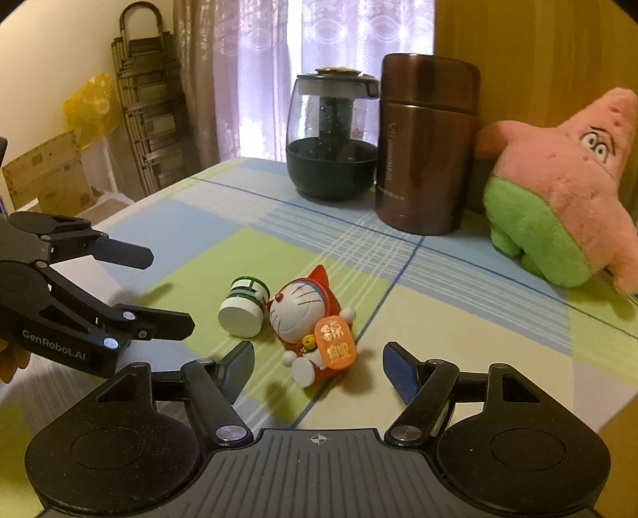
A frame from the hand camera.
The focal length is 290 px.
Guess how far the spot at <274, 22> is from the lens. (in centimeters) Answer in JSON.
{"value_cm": 104.3}
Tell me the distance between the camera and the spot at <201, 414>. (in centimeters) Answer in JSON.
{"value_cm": 6.3}
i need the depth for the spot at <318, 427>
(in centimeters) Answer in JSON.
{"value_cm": 15.0}
